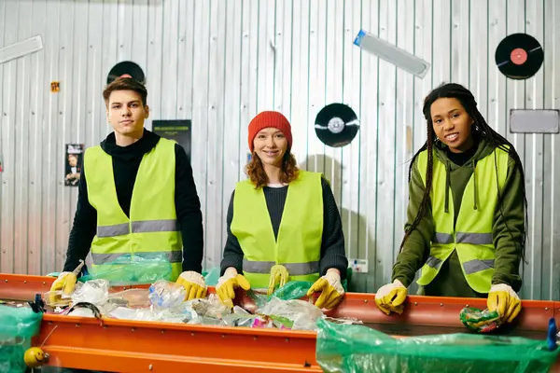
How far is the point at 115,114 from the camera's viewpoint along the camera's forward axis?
2.33 metres

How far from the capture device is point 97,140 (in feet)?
13.4

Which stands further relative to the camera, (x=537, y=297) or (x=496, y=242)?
(x=537, y=297)

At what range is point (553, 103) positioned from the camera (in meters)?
3.44

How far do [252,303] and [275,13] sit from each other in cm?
256

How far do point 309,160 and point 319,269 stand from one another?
153 centimetres

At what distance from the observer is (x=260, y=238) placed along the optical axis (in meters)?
2.28

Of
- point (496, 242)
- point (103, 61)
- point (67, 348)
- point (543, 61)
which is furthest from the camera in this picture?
point (103, 61)

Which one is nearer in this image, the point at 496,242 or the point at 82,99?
the point at 496,242

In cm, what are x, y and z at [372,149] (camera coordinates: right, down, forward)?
(68, -27, 365)

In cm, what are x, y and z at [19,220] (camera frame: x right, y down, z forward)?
(-220, 29, 421)

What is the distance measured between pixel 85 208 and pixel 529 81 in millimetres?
2993

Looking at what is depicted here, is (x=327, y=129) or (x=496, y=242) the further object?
(x=327, y=129)

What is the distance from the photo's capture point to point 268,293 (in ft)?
6.42

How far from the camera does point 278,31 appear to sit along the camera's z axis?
12.4ft

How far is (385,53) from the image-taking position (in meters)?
3.62

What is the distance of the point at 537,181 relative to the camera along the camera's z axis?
345 centimetres

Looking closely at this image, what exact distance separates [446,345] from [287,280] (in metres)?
1.00

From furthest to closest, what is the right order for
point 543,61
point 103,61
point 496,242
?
1. point 103,61
2. point 543,61
3. point 496,242

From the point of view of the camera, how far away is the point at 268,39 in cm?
380

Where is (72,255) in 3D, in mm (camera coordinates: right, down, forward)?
(-942, 311, 2268)

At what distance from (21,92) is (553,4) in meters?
4.16

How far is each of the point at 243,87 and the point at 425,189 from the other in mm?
2142
